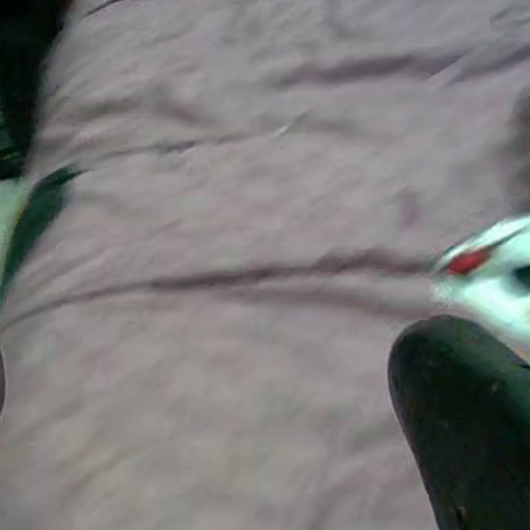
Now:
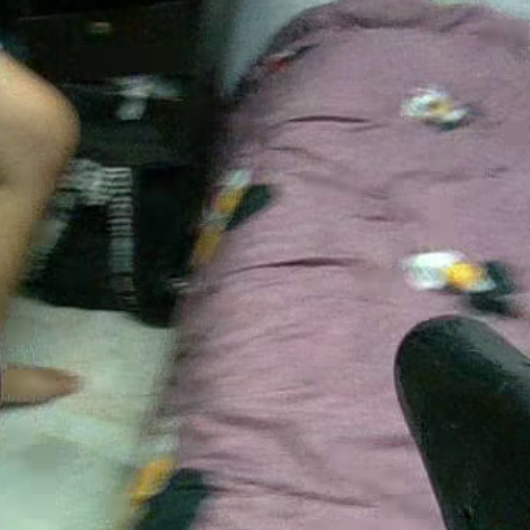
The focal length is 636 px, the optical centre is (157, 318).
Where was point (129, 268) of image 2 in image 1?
[0, 119]
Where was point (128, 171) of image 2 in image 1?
out of view
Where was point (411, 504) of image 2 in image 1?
[316, 121]
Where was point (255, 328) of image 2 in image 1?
[112, 41]
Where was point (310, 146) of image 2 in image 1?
out of view
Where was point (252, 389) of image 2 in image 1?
[114, 81]
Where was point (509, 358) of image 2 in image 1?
on the gripper
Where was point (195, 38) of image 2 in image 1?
out of view
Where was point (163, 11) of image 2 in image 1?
out of view
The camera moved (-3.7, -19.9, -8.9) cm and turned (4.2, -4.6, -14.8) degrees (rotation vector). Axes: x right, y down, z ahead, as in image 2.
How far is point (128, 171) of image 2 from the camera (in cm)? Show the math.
Same point in image 1: out of view, so can't triangulate
Depth by eye ≈ 109.5 cm
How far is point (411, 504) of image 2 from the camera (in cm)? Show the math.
Same point in image 1: (316, 121)
Lens distortion: small
Corrected for the turn = (316, 121) rotated by (-4.2, 4.6, 14.8) degrees = (408, 220)
Parallax in y = 220 − 504 = -284 px
Pixels from centre = 220 − 318 = -98 px
Depth = (focal length × move down − pixels from centre × move ahead) ÷ parallax = (636 × (-19.9) − (-98) × (-8.9)) ÷ (-284) = (-12656.4 − 872.2) ÷ (-284) = -13528.6 ÷ (-284) = 47.6 cm
